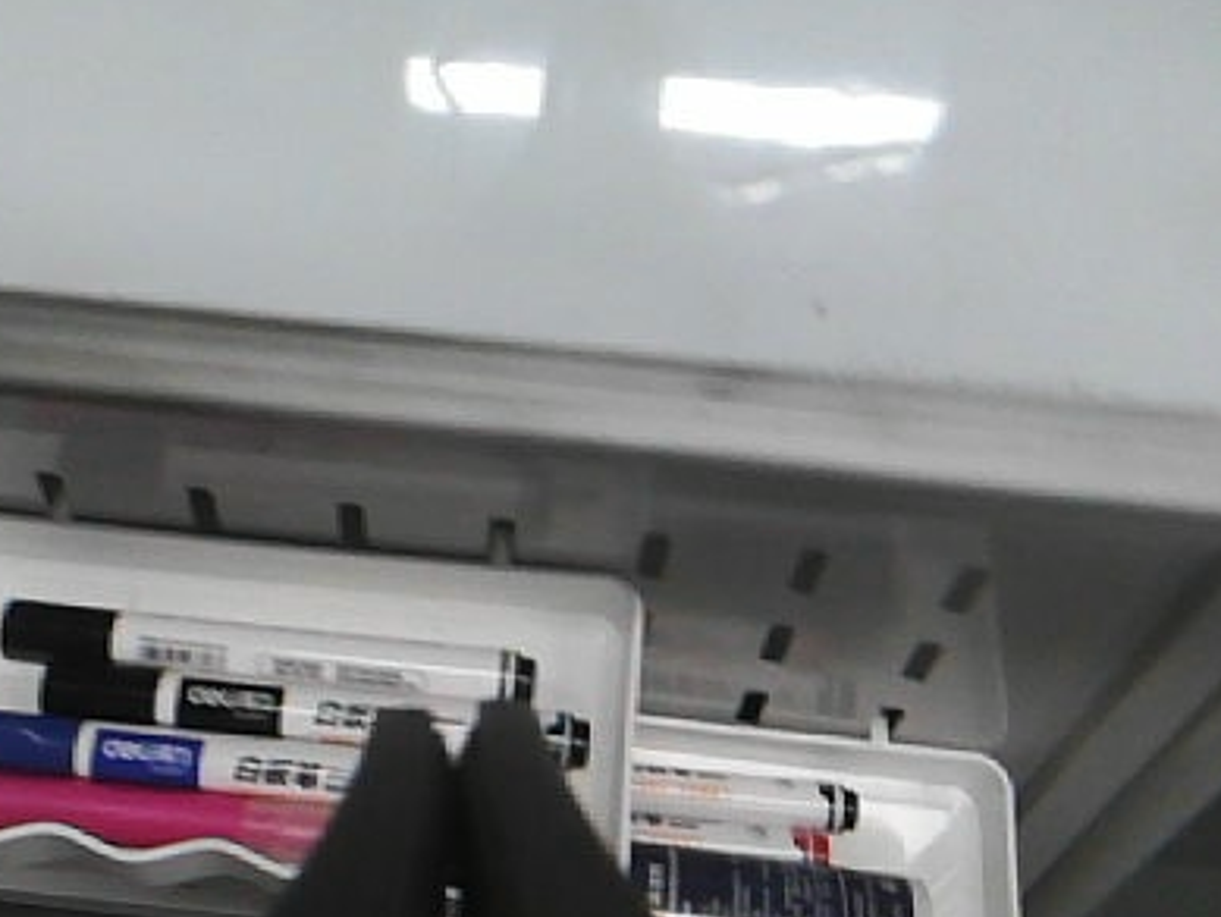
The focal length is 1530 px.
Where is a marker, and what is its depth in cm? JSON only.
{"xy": [39, 635], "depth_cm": 41.4}
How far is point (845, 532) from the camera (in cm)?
37.7
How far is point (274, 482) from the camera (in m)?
0.39
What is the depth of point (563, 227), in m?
0.27
